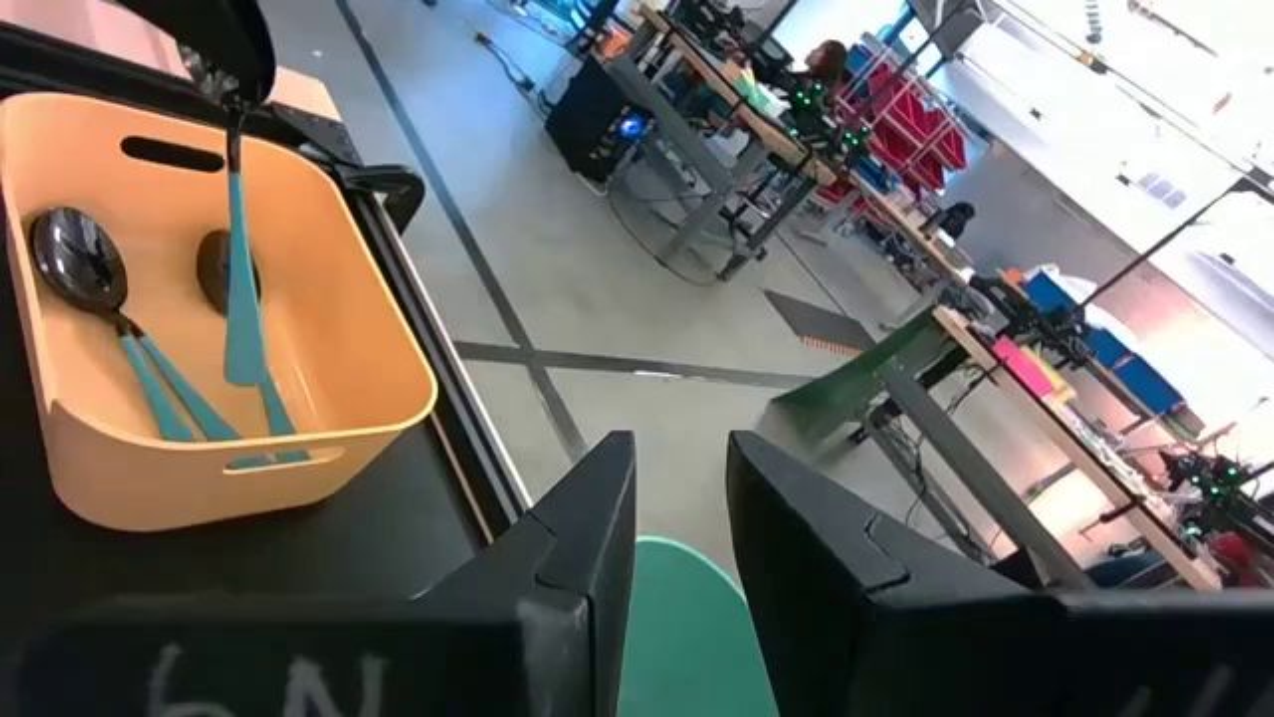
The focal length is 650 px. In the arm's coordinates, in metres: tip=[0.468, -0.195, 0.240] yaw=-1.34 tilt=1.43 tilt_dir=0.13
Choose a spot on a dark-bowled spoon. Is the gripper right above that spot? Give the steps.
Dark-bowled spoon: pixel (72, 247)
Spot straight below the gripper: below the picture
Error right in the picture ≈ -0.205 m
Error up in the picture ≈ 0.206 m
Picture right, in the arm's axes = (cos(yaw), sin(yaw)) = (cos(-1.34), sin(-1.34)) = (0.229, -0.973)
Picture up, in the arm's axes = (-sin(yaw), cos(yaw)) = (0.973, 0.229)
Move = error right × picture right + error up × picture up = -0.205 × (0.229, -0.973) + 0.206 × (0.973, 0.229) = (0.153, 0.247) m
Target = tip + move = (0.468, -0.195) + (0.153, 0.247) = (0.621, 0.052) m
Length of the move = √(0.153² + 0.247²) = 0.291 m
Lined up (within 0.02 m)? 0.291 ≥ 0.02, so no
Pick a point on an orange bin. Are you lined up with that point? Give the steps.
Orange bin: pixel (140, 480)
Spot straight below the gripper: below the picture
Error right in the picture ≈ -0.104 m
Error up in the picture ≈ 0.093 m
Picture right, in the arm's axes = (cos(yaw), sin(yaw)) = (cos(-1.34), sin(-1.34)) = (0.229, -0.973)
Picture up, in the arm's axes = (-sin(yaw), cos(yaw)) = (0.973, 0.229)
Move = error right × picture right + error up × picture up = -0.104 × (0.229, -0.973) + 0.093 × (0.973, 0.229) = (0.067, 0.122) m
Target = tip + move = (0.468, -0.195) + (0.067, 0.122) = (0.535, -0.073) m
Length of the move = √(0.067² + 0.122²) = 0.139 m
Lined up (within 0.02 m)? 0.139 ≥ 0.02, so no
